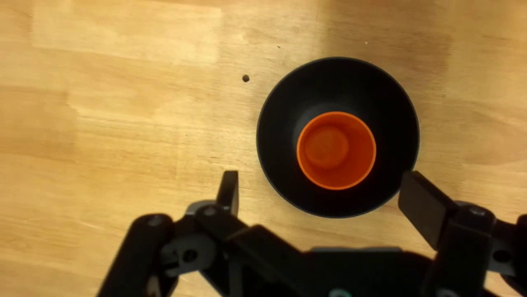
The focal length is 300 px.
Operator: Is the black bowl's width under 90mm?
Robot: No
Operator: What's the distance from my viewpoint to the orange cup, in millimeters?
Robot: Around 387mm
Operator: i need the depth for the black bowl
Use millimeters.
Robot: Around 357mm
